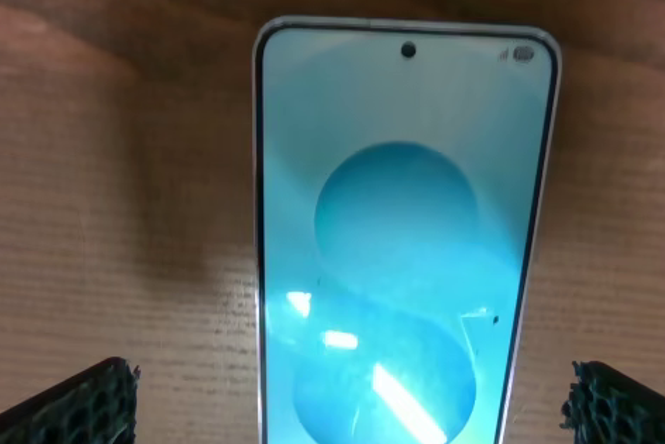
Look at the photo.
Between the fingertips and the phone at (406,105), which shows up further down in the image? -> the fingertips
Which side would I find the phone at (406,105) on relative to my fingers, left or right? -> right
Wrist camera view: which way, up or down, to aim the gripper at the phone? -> up
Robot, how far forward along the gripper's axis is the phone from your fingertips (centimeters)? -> 3.5
